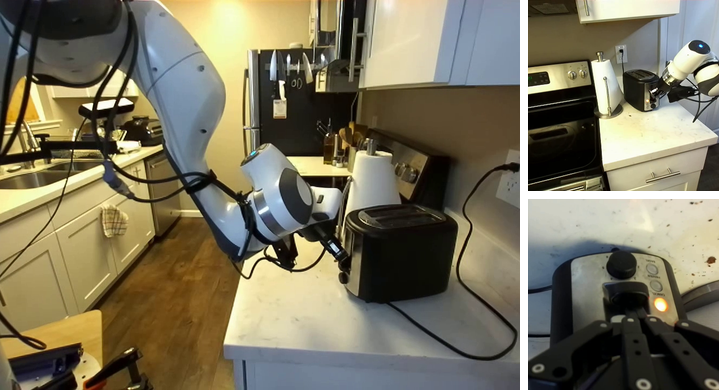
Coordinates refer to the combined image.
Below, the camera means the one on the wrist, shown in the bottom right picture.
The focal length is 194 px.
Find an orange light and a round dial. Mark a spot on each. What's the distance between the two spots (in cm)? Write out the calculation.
Orange light: at (660, 305), depth ≈ 18.1 cm
Round dial: at (621, 265), depth ≈ 18.1 cm
Gap across the image ≈ 5.2 cm
Depth gap = 18.1 − 18.1 = 0.0 cm
Distance = √(gap across the image² + depth gap²) = √(5.2² + 0.0²) = 5.2 cm
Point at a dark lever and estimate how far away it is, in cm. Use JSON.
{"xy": [626, 289], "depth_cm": 16.9}
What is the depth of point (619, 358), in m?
0.096
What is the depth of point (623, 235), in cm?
20.8
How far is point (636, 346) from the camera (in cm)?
9.3
